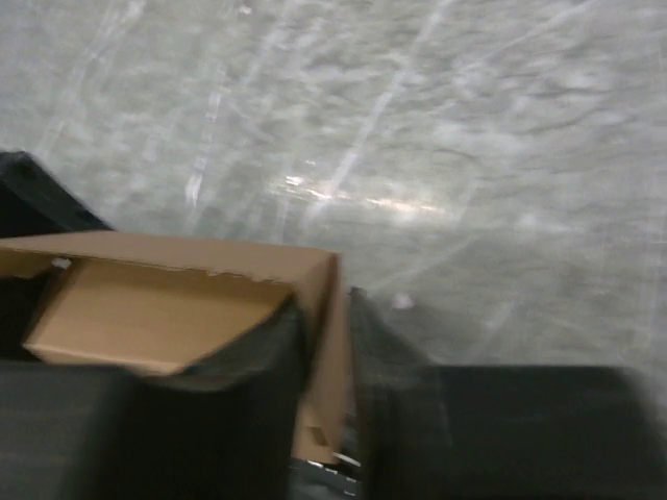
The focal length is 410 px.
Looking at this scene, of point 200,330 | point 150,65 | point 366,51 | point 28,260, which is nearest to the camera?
point 200,330

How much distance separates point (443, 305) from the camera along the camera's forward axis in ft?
0.75

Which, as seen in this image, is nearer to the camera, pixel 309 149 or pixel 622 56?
pixel 622 56

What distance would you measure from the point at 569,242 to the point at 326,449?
0.509 feet

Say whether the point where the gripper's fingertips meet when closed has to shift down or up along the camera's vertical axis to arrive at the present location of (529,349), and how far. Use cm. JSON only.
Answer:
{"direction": "down", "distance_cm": 3.4}

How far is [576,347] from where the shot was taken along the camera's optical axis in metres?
0.20

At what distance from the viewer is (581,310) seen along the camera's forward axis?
0.20 metres

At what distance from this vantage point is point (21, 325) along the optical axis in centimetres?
19.7

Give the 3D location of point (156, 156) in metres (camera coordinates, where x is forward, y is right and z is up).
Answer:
(0.324, -0.146, 0.072)

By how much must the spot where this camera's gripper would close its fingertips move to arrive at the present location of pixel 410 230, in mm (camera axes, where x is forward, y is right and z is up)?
(90, 45, 28)

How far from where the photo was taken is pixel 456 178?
23.2 centimetres

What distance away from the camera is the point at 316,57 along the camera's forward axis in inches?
10.83

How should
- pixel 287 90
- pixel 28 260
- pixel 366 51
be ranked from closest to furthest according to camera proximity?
pixel 28 260
pixel 366 51
pixel 287 90

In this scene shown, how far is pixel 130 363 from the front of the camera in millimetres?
143

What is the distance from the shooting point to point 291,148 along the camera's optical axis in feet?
0.91

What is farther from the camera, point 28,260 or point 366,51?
point 366,51

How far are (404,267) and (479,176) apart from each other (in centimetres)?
6.6

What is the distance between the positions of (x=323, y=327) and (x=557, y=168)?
0.15 m

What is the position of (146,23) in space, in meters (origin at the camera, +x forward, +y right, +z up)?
(0.343, -0.165, 0.190)

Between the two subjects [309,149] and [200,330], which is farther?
[309,149]

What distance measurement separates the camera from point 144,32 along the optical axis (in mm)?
343

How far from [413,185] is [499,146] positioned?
0.169 feet

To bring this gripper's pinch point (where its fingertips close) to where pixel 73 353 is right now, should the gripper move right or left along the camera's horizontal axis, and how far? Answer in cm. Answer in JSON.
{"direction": "left", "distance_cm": 9.2}

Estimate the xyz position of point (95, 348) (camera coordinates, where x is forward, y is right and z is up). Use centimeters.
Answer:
(14.7, -8.9, -3.6)

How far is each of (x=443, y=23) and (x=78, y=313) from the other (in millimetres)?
243

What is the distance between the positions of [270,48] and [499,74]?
0.522 ft

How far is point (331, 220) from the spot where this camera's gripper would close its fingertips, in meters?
0.12
